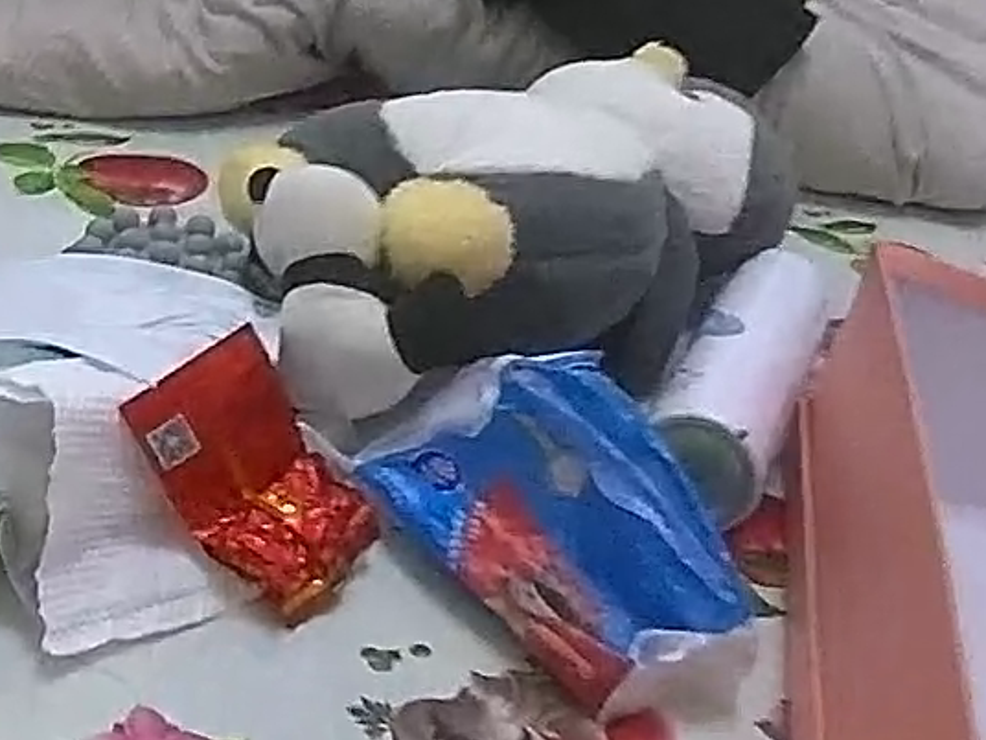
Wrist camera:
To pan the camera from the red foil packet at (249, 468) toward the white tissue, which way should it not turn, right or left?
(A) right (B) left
(A) right
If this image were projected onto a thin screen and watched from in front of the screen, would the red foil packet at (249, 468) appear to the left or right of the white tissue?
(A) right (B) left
(A) right
